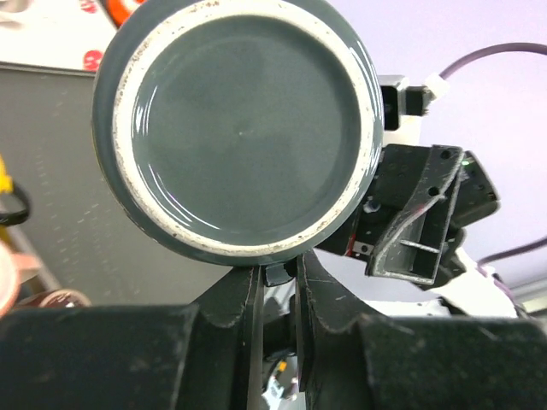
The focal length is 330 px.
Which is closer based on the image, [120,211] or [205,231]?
[205,231]

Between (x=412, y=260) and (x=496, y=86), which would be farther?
(x=496, y=86)

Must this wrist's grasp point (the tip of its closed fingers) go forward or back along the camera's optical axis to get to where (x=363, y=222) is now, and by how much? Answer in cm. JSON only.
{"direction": "forward", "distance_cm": 13.4}

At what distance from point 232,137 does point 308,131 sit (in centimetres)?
2.4

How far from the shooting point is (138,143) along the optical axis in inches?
3.70

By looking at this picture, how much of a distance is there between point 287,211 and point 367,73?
0.048m

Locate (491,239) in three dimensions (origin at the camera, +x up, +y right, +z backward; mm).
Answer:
(-74, 461, -715)

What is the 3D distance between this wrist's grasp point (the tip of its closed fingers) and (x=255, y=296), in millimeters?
60

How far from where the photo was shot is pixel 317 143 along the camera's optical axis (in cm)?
10.5

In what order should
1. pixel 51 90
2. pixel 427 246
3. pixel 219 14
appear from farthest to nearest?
pixel 51 90, pixel 427 246, pixel 219 14

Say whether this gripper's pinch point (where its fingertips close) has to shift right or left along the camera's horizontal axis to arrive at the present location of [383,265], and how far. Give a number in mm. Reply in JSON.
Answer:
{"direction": "right", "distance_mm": 63}

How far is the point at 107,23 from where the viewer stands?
0.627 meters

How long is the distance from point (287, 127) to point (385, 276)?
13.8 centimetres

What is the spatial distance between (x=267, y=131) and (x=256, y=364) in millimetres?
67

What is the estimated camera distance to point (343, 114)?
0.104 meters

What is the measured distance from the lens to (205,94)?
97mm

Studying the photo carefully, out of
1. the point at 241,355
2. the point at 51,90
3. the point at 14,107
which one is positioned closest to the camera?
the point at 241,355

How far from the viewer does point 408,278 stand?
0.726 feet

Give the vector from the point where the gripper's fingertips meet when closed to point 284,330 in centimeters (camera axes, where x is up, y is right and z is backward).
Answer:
(-17.9, 0.9, -37.7)

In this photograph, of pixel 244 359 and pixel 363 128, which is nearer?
pixel 244 359

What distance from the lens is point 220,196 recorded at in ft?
0.343

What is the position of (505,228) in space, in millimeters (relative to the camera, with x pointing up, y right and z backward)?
(-48, 482, -699)

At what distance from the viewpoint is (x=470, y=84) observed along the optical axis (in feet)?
2.051

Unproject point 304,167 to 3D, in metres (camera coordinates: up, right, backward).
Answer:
(0.012, 0.009, -0.106)

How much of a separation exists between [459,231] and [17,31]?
61.4 cm

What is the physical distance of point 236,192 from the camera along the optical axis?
0.105 m

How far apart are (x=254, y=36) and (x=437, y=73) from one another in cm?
65.7
